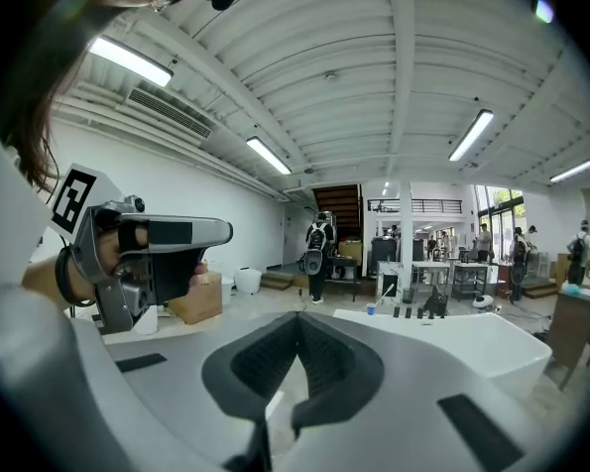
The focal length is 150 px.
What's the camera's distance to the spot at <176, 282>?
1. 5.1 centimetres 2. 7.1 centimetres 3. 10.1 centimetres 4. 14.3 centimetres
4.
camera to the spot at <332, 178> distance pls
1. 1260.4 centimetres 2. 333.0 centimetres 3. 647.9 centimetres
2.
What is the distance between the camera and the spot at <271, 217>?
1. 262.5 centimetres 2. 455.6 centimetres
2.
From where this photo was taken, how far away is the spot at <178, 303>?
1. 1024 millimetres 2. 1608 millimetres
2.
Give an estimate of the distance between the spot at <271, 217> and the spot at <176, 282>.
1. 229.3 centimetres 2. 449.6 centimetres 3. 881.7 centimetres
2.
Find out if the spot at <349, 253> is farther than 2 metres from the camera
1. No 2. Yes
2.
